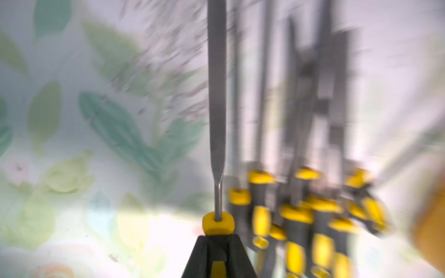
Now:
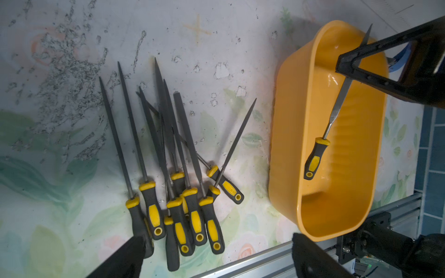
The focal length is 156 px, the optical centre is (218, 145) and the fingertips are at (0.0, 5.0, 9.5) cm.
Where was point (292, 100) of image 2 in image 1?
out of view
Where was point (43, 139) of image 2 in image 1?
[146, 79]
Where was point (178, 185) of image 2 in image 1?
[300, 187]
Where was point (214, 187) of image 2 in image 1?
[354, 205]
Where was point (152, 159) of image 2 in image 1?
[274, 138]
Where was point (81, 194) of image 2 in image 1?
[178, 166]
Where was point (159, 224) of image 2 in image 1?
[265, 234]
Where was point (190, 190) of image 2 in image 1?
[324, 202]
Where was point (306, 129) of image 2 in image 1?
out of view
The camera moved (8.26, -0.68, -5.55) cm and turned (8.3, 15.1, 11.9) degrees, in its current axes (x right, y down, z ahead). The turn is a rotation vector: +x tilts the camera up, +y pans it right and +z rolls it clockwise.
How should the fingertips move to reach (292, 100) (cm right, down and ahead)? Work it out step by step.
In image 1: out of view, so can't triangulate
Depth ≈ 18.5 cm
Right of the camera ≈ 8.8 cm
Down from the camera ≈ -5.0 cm
From the fingertips = (right, down, depth) - fingertips = (8.8, -5.0, 18.5) - (0.0, 5.0, 9.5) = (8.8, -10.0, 9.0) cm
Between the fingers? no
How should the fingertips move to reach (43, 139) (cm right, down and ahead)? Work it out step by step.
In image 1: (146, 79)
Lens distortion: small
Corrected for the turn = (146, 79) rotated by (-8.3, -15.1, -11.9) degrees = (81, 117)
Parallax in x = 81 - 43 = 38 px
Pixels from centre = 81 - 218 = -137 px
Depth = (focal length · move right - pixels from centre · move ahead) / parallax = (156 · 8.26 - (-137) · (-5.55)) / 38 = (1288.56 - 760.35) / 38 = 528.21 / 38 = 13.9 cm
Right of the camera = (x - centre x) · depth / focal length = (43 - 218) · 13.9 / 156 = -15.6 cm
Down from the camera = (y - centre y) · depth / focal length = (139 - 145) · 13.9 / 156 = -0.5 cm
From the fingertips = (right, down, depth) - fingertips = (-15.6, -0.5, 13.9) - (0.0, 5.0, 9.5) = (-15.6, -5.5, 4.4) cm
Between the fingers? no
